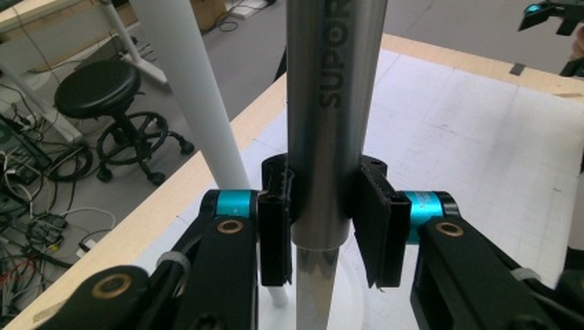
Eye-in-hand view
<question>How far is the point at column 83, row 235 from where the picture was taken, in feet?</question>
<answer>4.1ft</answer>
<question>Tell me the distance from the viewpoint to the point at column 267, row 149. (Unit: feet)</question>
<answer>1.8ft</answer>
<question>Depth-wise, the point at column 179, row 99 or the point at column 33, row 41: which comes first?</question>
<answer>the point at column 179, row 99</answer>
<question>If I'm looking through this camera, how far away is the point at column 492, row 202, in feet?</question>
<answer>1.5ft</answer>
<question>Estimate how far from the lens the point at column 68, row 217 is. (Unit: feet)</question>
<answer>4.2ft</answer>
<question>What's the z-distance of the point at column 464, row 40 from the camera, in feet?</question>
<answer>6.1ft</answer>
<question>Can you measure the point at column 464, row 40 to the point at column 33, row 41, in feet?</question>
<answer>7.8ft</answer>
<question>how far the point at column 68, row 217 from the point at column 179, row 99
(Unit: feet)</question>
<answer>5.0ft</answer>
